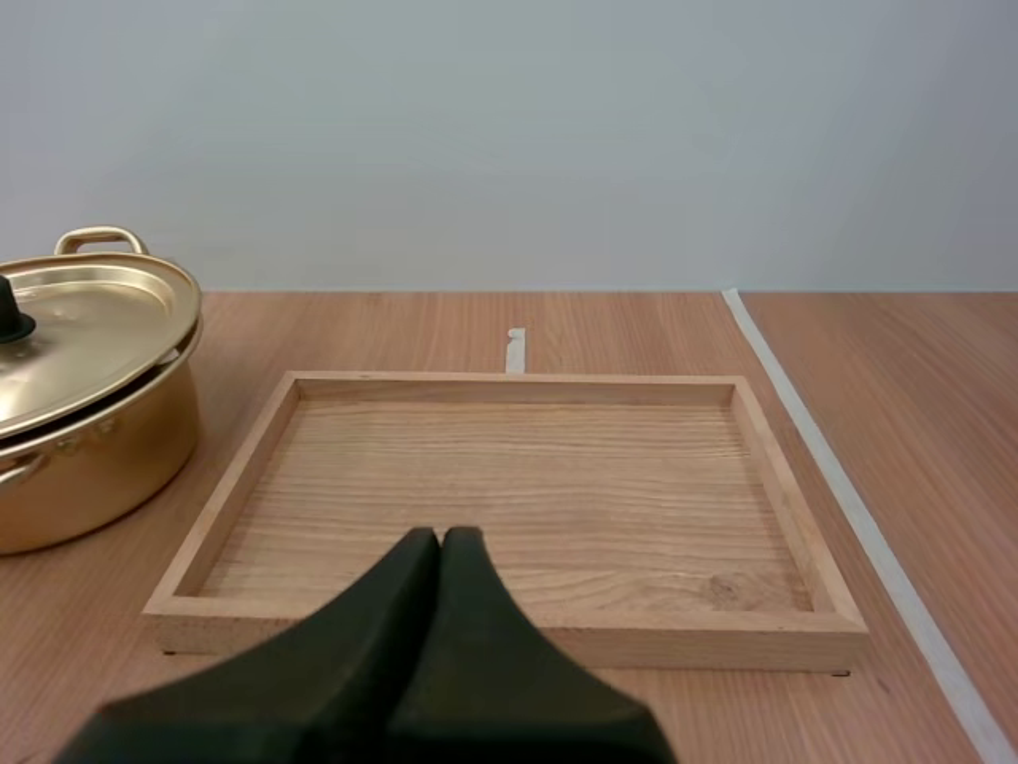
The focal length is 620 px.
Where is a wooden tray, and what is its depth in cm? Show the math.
Position in the image: (638, 505)
Endpoints: (203, 512), (815, 525)
Size in the image = √((815 - 203)² + (525 - 512)²) = 612 px
Physical size ≈ 25.8 cm
Distance from the camera = focal length × physical size / size in the image = 620 × 25.8 / 612 = 26.1 cm
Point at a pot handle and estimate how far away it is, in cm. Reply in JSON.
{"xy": [72, 239], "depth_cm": 35.4}
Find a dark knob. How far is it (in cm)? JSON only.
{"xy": [16, 325], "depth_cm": 27.9}
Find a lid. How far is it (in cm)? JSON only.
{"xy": [89, 319], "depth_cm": 30.0}
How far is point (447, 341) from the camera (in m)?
0.424
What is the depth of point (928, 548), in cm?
27.1
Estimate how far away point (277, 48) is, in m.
0.388
